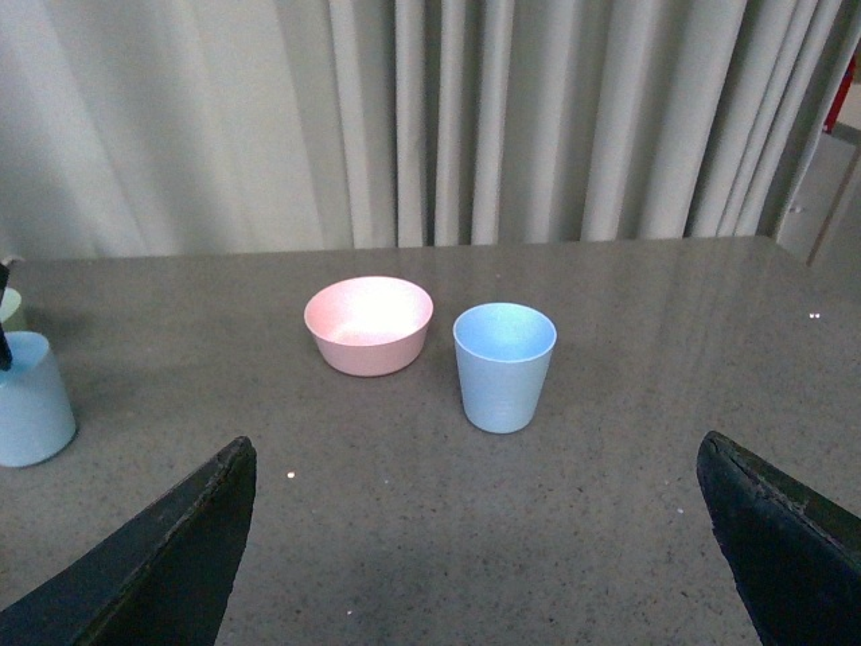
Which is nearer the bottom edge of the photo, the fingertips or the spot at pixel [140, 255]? The fingertips are nearer the bottom of the photo than the spot at pixel [140, 255].
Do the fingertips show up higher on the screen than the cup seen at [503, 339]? No.
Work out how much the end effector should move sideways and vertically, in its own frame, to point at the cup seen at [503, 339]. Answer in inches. The in-plane displacement from the gripper axis to the cup seen at [503, 339] amounts to 2.0 in to the right and 6.4 in down.
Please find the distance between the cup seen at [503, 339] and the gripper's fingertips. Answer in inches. The fingertips are 13.8 in from the cup seen at [503, 339].
